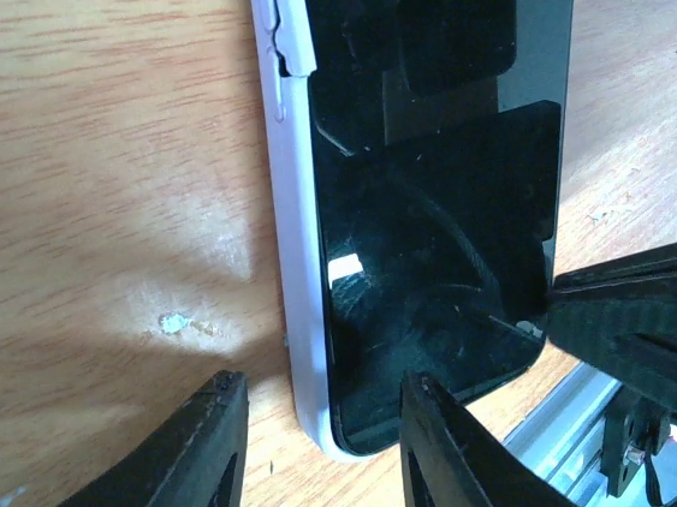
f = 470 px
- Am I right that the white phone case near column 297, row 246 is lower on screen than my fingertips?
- no
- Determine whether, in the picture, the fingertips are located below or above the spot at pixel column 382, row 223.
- below
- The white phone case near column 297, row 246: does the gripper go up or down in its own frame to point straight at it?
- up
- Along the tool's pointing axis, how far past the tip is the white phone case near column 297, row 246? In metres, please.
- 0.008 m
